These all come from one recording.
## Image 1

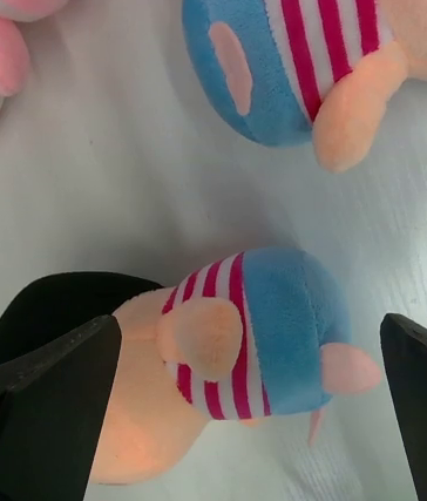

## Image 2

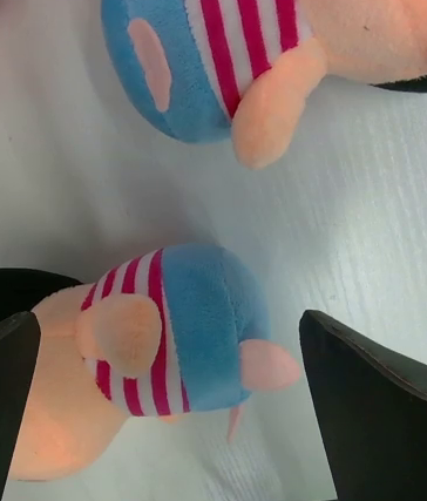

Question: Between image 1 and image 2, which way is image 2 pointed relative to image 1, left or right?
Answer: right

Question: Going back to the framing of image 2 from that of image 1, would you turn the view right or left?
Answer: right

